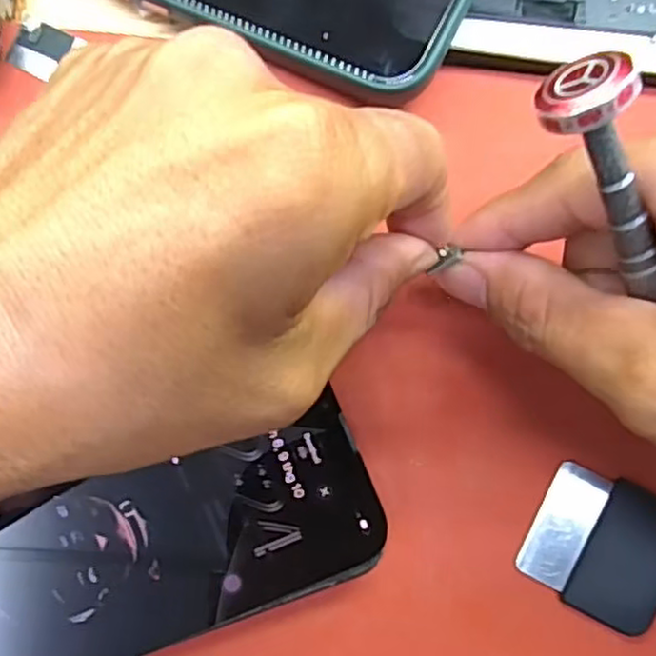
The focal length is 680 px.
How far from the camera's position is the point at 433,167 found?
14.3 cm

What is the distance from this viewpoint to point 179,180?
0.354 ft

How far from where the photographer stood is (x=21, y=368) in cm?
11.1

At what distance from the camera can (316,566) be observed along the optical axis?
189 mm

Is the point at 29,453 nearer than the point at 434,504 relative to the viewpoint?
Yes

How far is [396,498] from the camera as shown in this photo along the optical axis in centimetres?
20.5

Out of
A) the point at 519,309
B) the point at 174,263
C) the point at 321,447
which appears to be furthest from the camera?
the point at 321,447

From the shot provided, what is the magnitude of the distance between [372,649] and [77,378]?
0.134 metres

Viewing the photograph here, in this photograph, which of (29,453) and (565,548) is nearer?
(29,453)

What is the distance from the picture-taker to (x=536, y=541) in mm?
202

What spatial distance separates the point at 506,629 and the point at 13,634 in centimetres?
14.2

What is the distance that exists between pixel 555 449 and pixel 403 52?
12.5cm

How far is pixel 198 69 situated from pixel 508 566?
0.162 metres

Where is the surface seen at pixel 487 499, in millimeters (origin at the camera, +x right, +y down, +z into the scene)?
(47, 52, 205)

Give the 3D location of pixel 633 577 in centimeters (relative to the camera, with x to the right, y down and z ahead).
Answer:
(8.9, 7.4, 20.0)

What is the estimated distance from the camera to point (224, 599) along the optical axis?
0.188m

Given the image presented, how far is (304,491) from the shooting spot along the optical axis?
19.0 centimetres

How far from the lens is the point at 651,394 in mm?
145

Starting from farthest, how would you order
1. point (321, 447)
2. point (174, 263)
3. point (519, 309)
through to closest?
1. point (321, 447)
2. point (519, 309)
3. point (174, 263)

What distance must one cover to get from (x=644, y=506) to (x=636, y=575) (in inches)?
0.80

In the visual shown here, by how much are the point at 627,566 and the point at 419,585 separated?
61 mm

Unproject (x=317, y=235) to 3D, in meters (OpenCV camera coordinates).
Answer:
(-0.002, -0.015, 0.111)

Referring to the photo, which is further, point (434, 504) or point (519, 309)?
point (434, 504)
